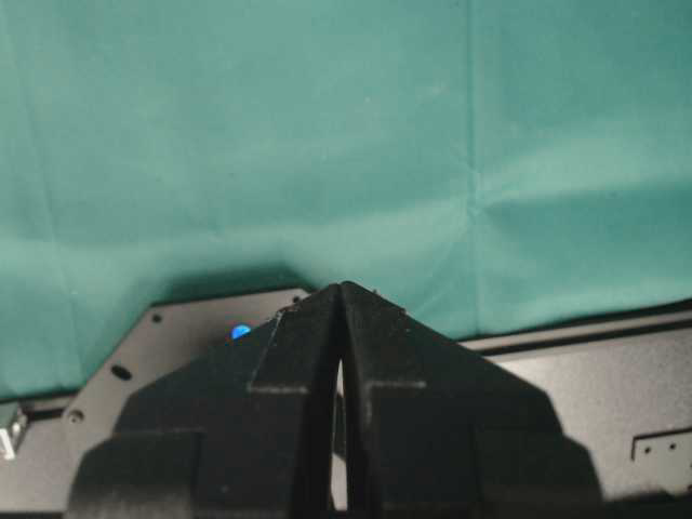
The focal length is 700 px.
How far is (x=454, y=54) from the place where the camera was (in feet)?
1.267

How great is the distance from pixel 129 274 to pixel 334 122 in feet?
0.479

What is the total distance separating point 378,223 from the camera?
41.5 centimetres

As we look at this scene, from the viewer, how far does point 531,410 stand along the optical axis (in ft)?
0.281

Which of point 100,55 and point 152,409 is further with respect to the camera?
point 100,55

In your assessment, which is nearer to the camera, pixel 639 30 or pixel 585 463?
pixel 585 463

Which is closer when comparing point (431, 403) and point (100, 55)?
point (431, 403)

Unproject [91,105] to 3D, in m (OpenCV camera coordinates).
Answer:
(-0.131, -0.086, 0.369)

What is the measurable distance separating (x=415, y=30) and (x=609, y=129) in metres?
0.132

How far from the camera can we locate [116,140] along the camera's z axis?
377 mm

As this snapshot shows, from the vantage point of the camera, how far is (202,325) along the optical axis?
0.404m

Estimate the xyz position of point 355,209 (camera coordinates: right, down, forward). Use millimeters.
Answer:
(8, -35, 410)

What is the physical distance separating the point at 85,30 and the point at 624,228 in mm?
332

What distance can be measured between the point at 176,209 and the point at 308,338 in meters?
0.303

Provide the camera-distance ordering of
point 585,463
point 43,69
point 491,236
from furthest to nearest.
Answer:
point 491,236 > point 43,69 > point 585,463

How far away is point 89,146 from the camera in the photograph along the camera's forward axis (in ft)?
1.235

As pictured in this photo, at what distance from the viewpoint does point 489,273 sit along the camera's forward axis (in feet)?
1.434

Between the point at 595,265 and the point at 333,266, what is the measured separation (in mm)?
168

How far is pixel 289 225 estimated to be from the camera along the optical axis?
0.408 meters

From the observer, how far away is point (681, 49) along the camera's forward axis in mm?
404

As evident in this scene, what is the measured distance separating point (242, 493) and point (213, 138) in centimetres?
33.0

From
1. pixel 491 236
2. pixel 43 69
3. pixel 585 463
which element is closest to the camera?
pixel 585 463

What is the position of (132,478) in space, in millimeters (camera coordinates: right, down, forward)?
(-22, 22, 74)
